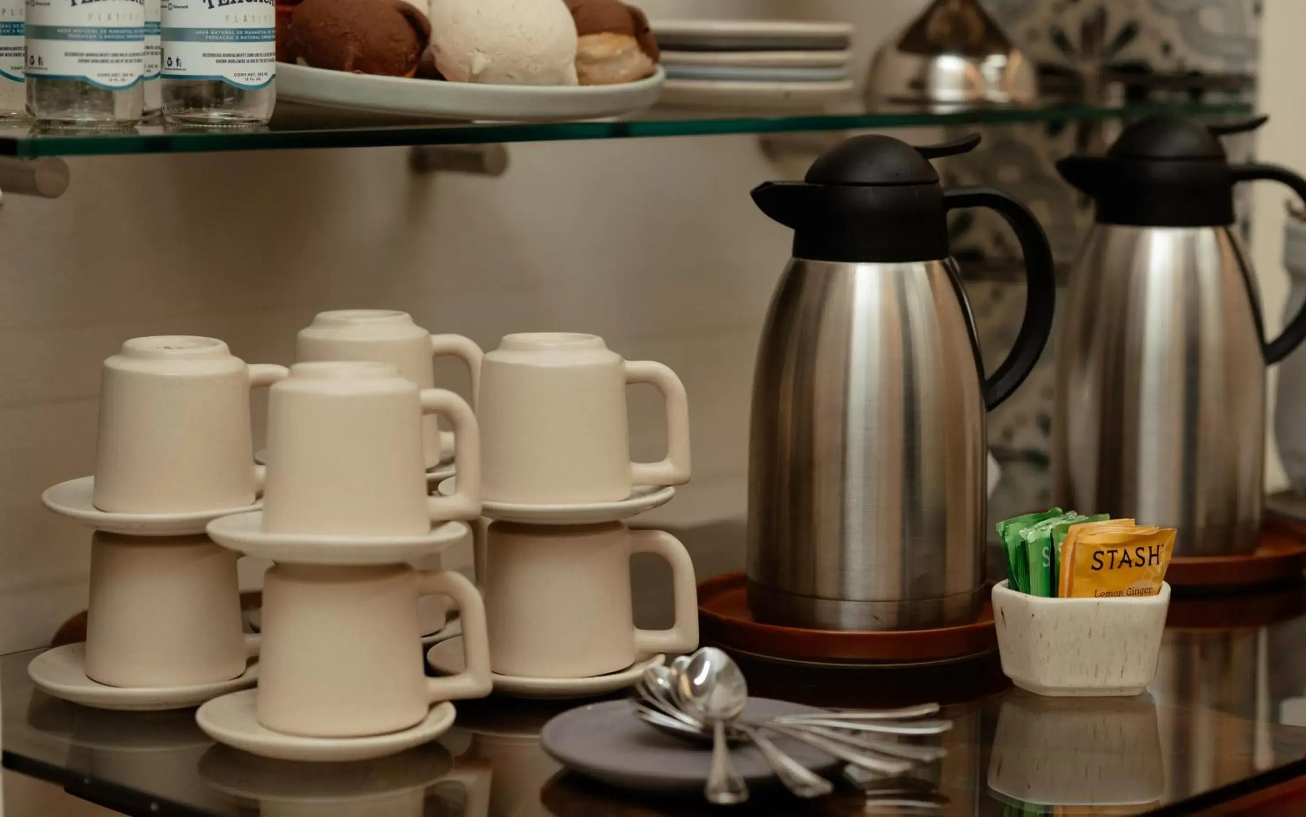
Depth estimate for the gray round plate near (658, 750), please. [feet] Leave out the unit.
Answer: 4.5
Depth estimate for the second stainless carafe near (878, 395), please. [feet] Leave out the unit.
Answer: 5.1
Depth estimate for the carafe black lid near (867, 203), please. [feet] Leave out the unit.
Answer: 5.1
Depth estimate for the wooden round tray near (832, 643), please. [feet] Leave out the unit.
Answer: 5.1
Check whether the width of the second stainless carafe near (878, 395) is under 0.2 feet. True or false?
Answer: False
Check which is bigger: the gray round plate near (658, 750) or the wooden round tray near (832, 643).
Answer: wooden round tray
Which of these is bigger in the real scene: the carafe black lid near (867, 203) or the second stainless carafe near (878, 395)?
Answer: second stainless carafe
